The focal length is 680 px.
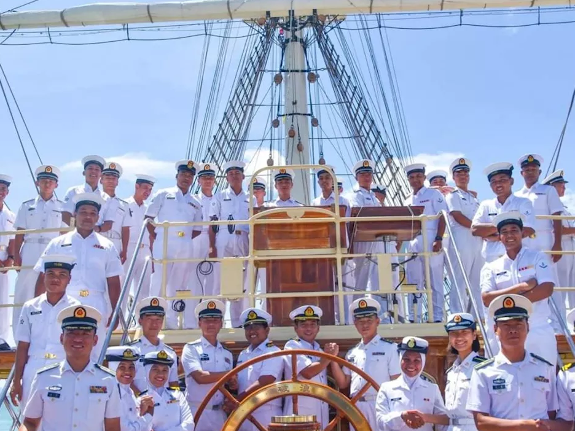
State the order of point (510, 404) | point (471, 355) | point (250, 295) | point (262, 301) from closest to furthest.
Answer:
point (510, 404) < point (471, 355) < point (250, 295) < point (262, 301)

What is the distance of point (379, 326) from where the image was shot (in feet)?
18.9

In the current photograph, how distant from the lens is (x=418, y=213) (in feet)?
20.5

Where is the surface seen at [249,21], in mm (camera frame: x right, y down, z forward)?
(-957, -4857, 17093)

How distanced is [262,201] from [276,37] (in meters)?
9.84

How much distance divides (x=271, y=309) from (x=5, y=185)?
3379 mm

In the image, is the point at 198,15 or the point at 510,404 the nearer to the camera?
the point at 510,404

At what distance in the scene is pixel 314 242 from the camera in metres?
6.20

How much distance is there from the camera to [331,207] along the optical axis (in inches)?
257

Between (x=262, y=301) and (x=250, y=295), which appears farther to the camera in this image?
(x=262, y=301)

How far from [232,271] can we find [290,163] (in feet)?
27.0

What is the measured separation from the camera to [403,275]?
21.7 feet

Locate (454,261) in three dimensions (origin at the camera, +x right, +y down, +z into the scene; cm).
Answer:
(176, 49, 713)

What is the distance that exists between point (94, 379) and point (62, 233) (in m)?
3.47

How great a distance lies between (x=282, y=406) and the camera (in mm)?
5183

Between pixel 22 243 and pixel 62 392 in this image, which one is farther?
pixel 22 243

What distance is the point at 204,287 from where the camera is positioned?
7.32 metres

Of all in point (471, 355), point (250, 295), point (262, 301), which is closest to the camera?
point (471, 355)

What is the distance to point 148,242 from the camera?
308 inches

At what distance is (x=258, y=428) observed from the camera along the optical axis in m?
4.74

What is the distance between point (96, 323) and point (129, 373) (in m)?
0.86

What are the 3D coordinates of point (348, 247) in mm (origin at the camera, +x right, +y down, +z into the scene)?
(554, 290, 6223)

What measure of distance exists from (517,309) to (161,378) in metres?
2.45
